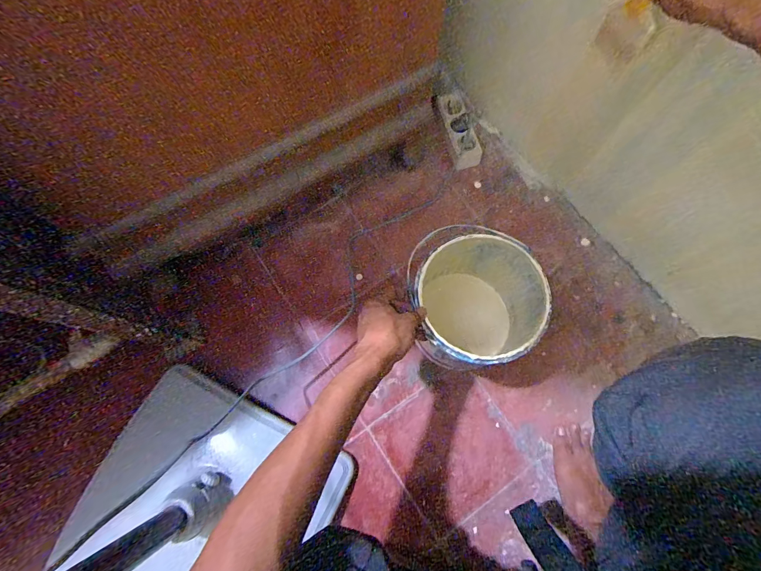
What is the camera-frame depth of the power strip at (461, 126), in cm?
71.6
